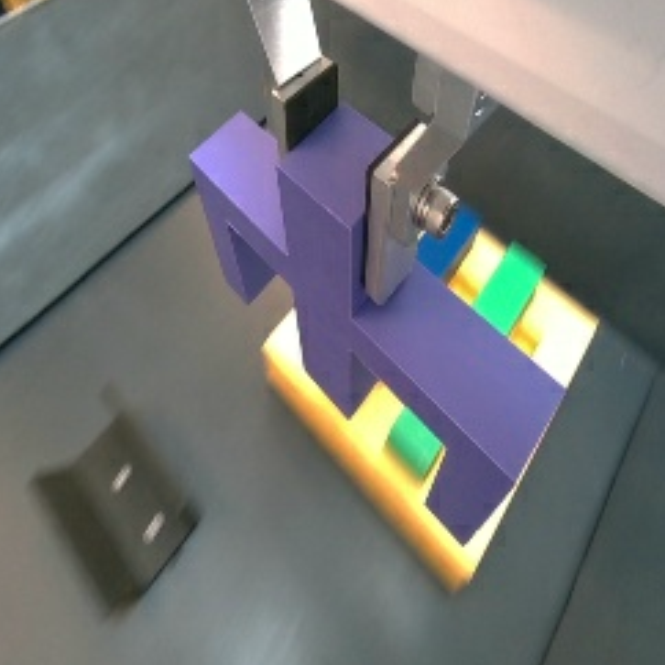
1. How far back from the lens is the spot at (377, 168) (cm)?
11.7 cm
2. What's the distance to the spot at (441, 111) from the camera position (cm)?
10.7 cm
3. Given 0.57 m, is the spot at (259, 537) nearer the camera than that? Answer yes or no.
Yes
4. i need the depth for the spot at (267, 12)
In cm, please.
12.3 cm
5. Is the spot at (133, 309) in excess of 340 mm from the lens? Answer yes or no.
Yes
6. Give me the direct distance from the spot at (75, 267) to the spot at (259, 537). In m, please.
0.319 m
